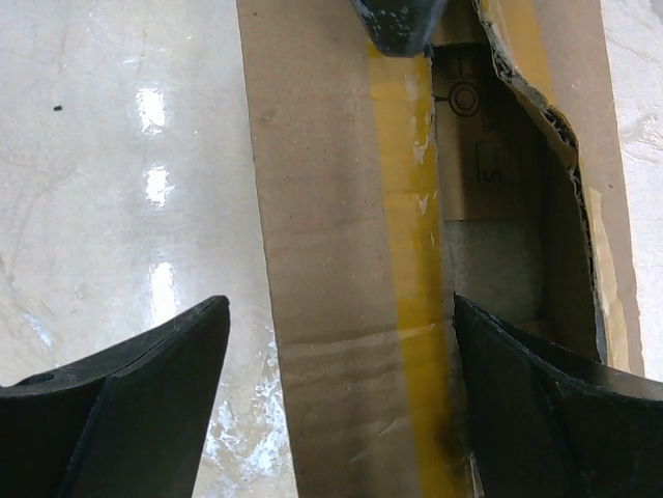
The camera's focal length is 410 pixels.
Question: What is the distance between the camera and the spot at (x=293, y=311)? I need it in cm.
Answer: The depth is 11.2 cm.

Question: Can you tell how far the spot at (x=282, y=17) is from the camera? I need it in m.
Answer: 0.111 m.

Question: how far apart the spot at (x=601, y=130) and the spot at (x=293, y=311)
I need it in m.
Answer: Approximately 0.109 m.

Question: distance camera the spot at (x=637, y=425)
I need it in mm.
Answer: The depth is 54 mm.

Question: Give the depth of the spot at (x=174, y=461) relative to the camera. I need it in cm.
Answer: Depth: 10.2 cm.

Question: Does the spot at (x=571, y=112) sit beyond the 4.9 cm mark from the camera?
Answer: yes

